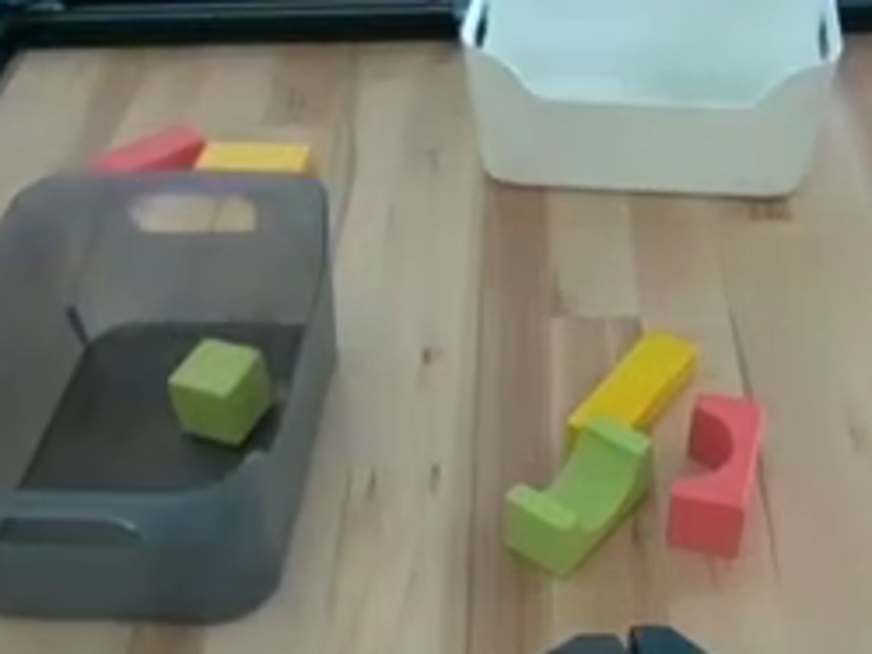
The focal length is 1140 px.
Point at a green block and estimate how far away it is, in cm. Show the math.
Location: (218, 382)
Endpoints: (211, 438), (229, 345)
Size in pixels = sqrt((229 - 211)^2 + (438 - 345)^2) = 95 px
True size ≈ 4.0 cm
Depth = focal length * true size / size in pixels = 1140 * 4.0 / 95 = 48.0 cm
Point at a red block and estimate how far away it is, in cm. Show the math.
Location: (709, 494)
Endpoints: (698, 552), (732, 395)
Size in pixels = sqrt((732 - 698)^2 + (552 - 395)^2) = 161 px
True size ≈ 6.7 cm
Depth = focal length * true size / size in pixels = 1140 * 6.7 / 161 = 47.4 cm
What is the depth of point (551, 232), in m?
0.599
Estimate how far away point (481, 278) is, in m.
0.572
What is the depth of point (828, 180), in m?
0.629
